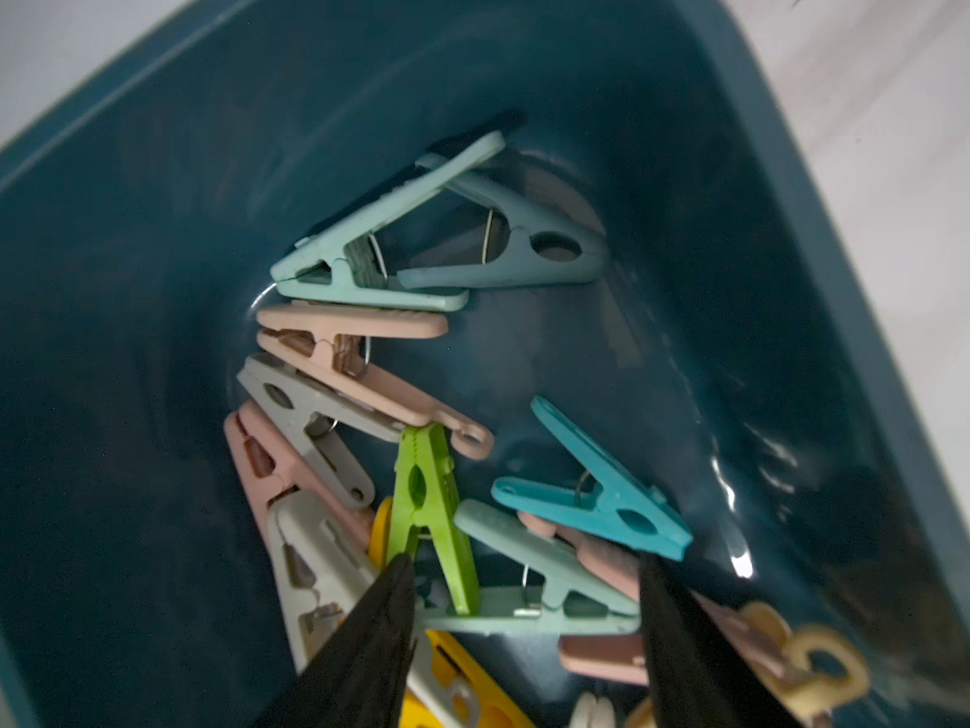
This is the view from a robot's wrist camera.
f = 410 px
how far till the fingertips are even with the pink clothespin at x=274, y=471 Roughly 3.1 cm ahead of the tips.
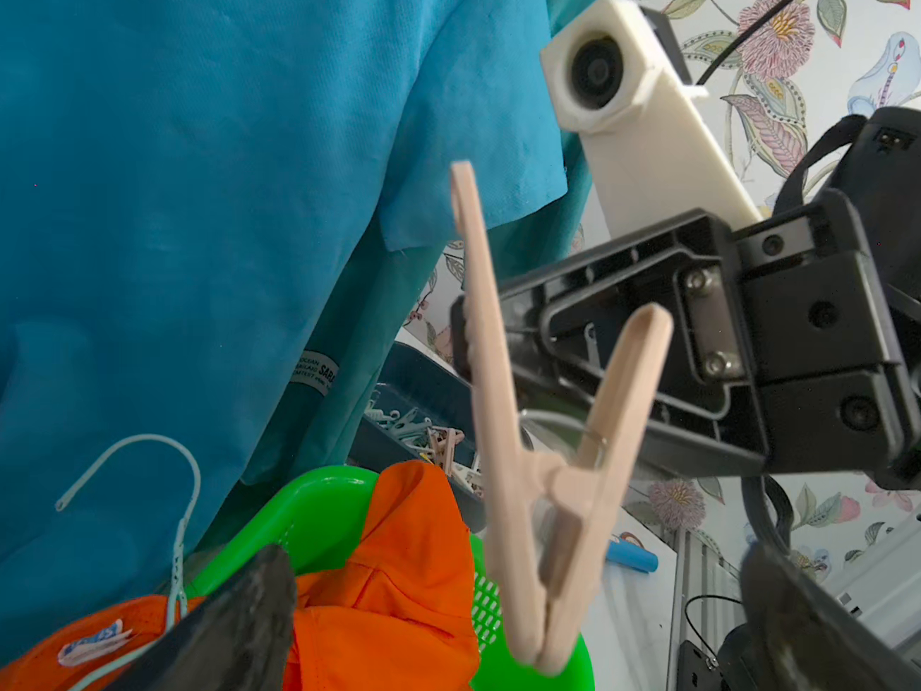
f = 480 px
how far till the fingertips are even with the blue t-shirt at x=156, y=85 Roughly 19.7 cm ahead of the tips.
